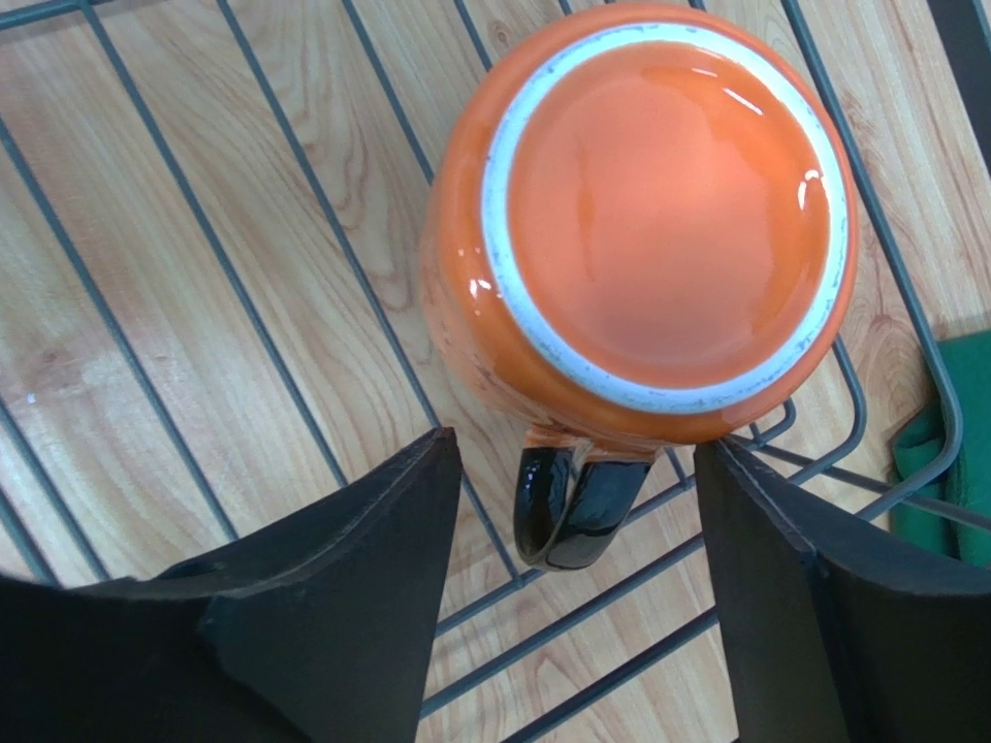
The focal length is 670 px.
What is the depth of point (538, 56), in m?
0.11
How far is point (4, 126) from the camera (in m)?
0.17
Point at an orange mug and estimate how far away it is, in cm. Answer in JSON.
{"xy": [637, 244], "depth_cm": 11.5}
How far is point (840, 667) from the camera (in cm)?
6.4
